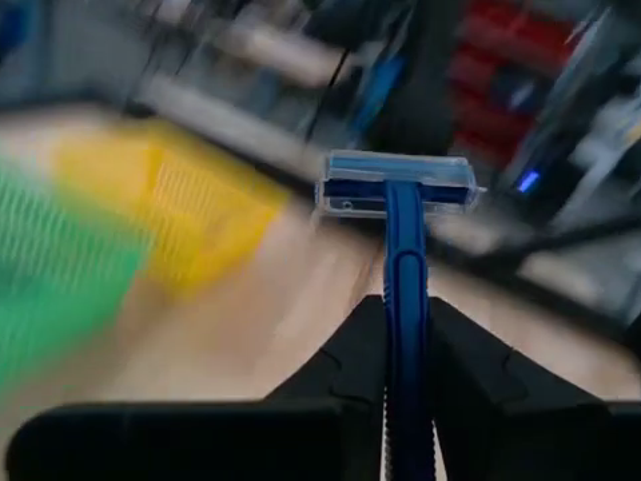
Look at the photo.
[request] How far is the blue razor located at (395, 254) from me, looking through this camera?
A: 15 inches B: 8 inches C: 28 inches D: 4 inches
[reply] D
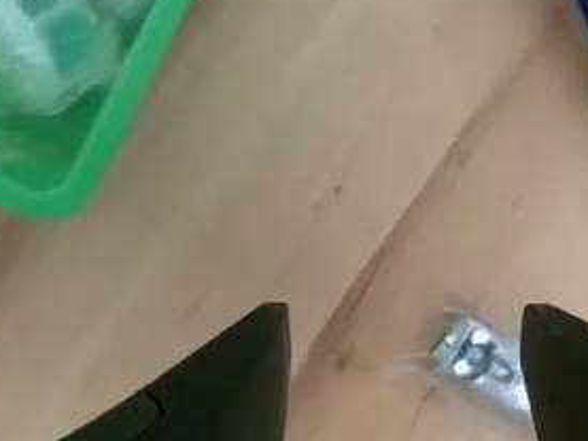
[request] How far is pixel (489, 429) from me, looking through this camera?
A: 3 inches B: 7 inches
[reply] B
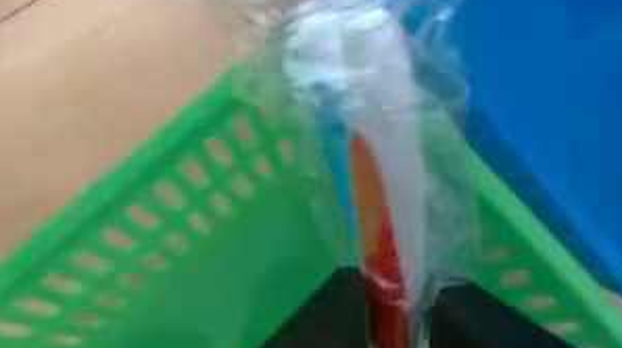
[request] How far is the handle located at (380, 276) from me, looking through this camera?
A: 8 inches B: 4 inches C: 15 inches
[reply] B
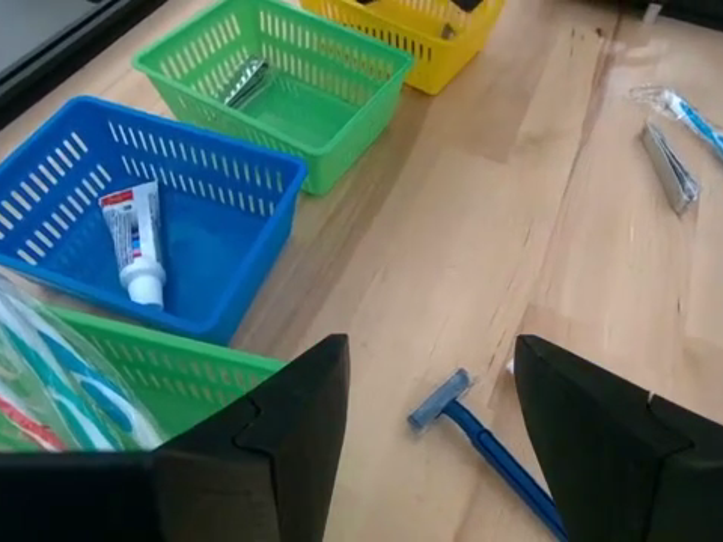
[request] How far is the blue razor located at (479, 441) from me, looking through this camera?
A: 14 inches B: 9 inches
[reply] B
